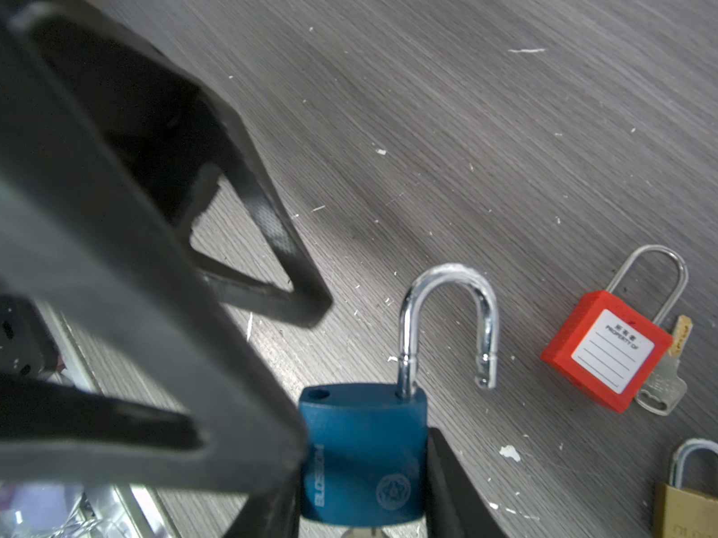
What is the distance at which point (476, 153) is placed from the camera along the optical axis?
0.658 feet

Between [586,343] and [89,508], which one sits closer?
[586,343]

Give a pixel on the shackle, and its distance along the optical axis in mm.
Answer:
(451, 273), 87 mm

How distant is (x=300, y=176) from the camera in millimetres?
221

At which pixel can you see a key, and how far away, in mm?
[659, 381], 161 mm

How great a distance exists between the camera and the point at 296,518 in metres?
0.079

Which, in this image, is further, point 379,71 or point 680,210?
point 379,71

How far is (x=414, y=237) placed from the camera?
0.652 feet

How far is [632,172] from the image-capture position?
18.2 centimetres

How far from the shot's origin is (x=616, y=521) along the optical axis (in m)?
0.156

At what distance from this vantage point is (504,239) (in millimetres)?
189

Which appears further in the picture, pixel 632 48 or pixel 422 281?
pixel 632 48

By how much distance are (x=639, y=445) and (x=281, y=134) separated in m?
0.289

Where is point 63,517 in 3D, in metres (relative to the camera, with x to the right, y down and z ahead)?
(-0.185, 0.146, 0.189)

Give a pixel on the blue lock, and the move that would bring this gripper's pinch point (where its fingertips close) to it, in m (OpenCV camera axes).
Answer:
(361,447), offset (0.000, -0.006, -0.012)

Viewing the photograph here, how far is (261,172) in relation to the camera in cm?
10.7

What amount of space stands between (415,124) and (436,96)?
2.4 centimetres

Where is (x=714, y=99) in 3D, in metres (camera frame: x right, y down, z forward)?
(0.215, -0.096, 0.180)

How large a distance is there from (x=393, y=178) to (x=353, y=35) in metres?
0.114

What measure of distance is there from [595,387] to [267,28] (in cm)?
32.2

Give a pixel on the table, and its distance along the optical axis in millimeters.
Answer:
[558, 139], 193 millimeters
